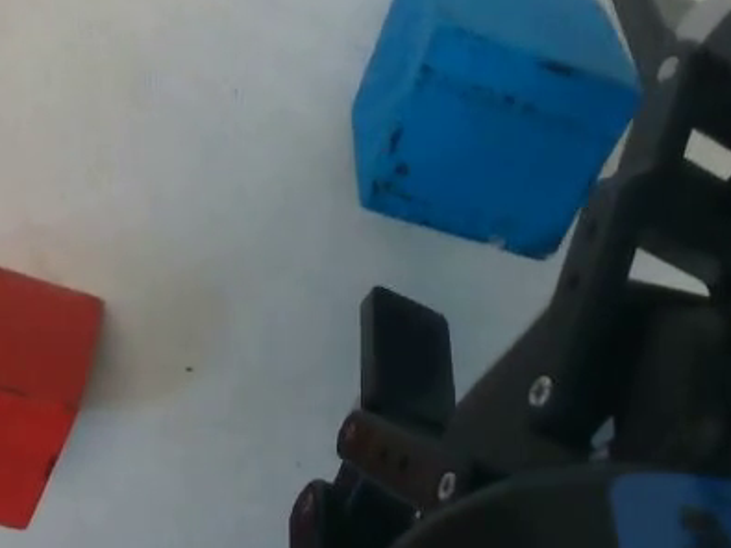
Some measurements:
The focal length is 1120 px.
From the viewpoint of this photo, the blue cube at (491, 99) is 24 cm away.
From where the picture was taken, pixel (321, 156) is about 31 cm away.
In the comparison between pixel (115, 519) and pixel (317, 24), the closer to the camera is pixel (317, 24).
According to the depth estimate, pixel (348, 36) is 29 cm from the camera.
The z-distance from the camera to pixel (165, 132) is 30 cm.
